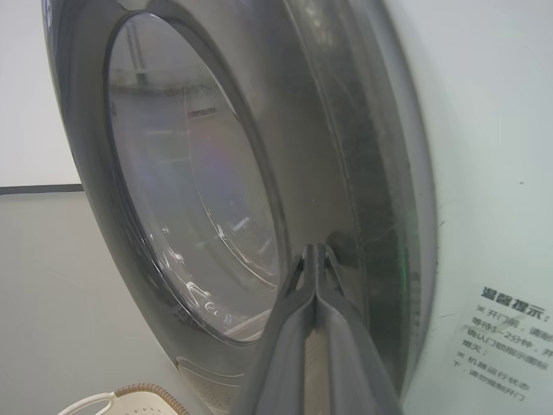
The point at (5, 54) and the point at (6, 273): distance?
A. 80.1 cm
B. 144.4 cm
A
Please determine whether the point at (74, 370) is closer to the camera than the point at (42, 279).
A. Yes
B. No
A
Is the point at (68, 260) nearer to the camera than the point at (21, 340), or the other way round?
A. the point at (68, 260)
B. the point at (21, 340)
B
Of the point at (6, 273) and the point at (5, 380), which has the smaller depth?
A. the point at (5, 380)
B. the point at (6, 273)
A
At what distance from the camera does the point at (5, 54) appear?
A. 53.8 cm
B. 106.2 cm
B
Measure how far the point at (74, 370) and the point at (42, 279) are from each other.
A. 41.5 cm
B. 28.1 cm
A
